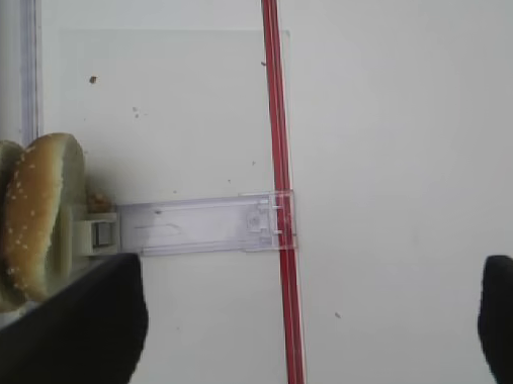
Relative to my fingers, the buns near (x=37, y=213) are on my left.
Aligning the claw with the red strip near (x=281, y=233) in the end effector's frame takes 2 cm left and 9 cm down.
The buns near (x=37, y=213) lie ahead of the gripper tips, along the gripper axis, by 12 cm.
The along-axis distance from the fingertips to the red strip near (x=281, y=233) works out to 19 cm.
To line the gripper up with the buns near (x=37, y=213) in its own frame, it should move 13 cm left and 4 cm down.
